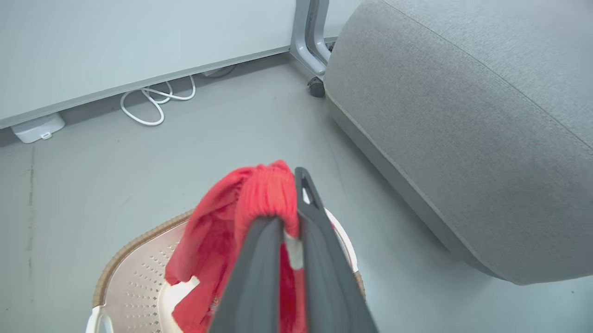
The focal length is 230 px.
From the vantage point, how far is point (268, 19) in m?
0.617

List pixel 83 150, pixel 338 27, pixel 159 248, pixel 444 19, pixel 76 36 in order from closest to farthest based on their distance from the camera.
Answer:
1. pixel 159 248
2. pixel 444 19
3. pixel 76 36
4. pixel 83 150
5. pixel 338 27

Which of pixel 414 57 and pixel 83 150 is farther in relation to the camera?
pixel 83 150

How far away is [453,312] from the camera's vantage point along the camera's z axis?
42.1cm

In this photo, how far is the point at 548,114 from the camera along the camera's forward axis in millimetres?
255

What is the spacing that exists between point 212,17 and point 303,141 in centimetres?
37.6

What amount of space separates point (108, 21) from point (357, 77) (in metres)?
0.506

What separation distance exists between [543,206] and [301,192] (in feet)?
1.171

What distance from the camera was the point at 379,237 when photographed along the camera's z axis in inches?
19.22

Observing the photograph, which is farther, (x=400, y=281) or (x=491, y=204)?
(x=400, y=281)

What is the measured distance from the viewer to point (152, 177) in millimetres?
492

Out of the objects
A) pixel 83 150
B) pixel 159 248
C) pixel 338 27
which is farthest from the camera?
pixel 338 27

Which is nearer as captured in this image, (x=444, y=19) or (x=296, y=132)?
(x=444, y=19)

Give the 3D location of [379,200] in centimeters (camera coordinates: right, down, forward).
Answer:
(19.9, 9.8, 54.1)

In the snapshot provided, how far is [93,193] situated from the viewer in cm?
45.3

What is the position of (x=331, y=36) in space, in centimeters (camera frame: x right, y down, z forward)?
(12.7, -44.8, 80.9)

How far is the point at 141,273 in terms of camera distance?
306 mm

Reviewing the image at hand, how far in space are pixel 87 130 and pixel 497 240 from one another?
85.8 centimetres

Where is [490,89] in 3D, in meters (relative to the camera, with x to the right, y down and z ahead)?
(0.256, -0.094, 0.289)

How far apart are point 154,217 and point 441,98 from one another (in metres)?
0.554

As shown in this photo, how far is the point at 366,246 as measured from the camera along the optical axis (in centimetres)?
47.4

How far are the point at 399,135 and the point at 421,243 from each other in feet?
0.847

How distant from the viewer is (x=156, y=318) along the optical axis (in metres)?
0.330
